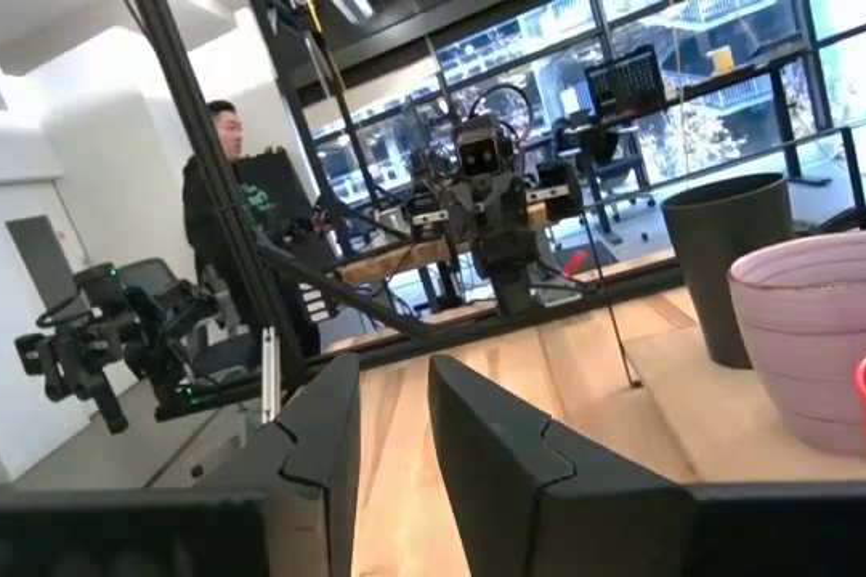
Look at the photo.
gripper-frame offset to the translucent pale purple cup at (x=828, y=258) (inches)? right by 10.6 inches, down by 1.5 inches, forward by 7.9 inches
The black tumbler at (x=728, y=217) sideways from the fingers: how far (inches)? right by 10.0 inches
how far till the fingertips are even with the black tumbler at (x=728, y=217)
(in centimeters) 26.9 centimeters
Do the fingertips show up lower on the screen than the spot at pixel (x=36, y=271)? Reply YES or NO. YES
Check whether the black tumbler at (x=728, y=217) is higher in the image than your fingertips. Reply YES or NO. YES
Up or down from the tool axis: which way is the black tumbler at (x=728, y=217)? down
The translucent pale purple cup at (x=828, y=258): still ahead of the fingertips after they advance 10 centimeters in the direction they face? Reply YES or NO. YES
